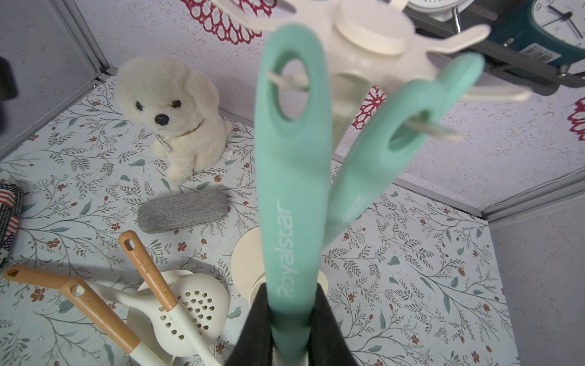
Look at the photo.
skimmer pixel = (292, 196)
Euclidean the spot at (484, 149)–the spot at (108, 69) = 39.8 inches.
